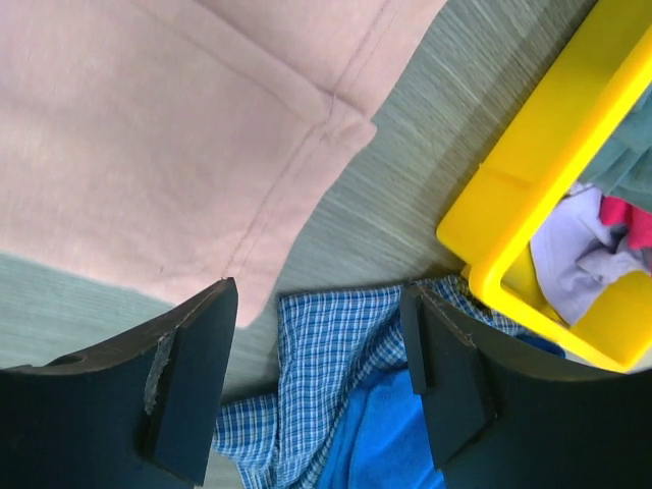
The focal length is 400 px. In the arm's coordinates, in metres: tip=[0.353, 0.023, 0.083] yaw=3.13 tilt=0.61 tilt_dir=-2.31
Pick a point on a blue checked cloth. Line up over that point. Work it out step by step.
Blue checked cloth: pixel (338, 336)
Going straight down, the gripper lands at: (268, 230)
Error right in the picture ~ 0.040 m
Error up in the picture ~ -0.076 m
Picture right, in the arm's axes = (cos(yaw), sin(yaw)) = (cos(3.13), sin(3.13)) = (-1.000, 0.012)
Picture up, in the arm's axes = (-sin(yaw), cos(yaw)) = (-0.012, -1.000)
Move = error right * picture right + error up * picture up = 0.040 * (-1.000, 0.012) + (-0.076) * (-0.012, -1.000) = (-0.039, 0.076) m
Goal = tip + move = (0.353, 0.023) + (-0.039, 0.076) = (0.314, 0.099) m
Length of the move = sqrt((-0.039)**2 + 0.076**2) = 0.085 m
Already lined up (within 0.02 m)? 0.085 >= 0.02, so no
